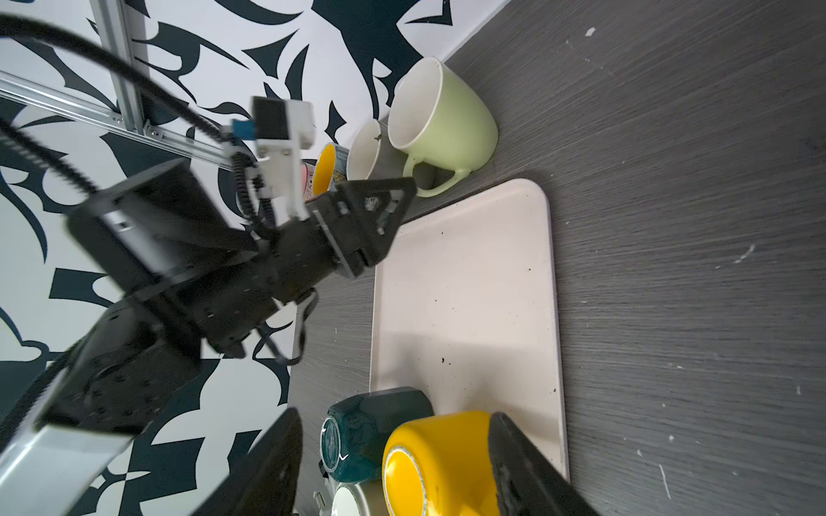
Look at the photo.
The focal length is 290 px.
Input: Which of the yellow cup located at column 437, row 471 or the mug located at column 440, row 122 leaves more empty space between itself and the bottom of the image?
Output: The mug.
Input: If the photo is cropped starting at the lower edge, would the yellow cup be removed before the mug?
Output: Yes.
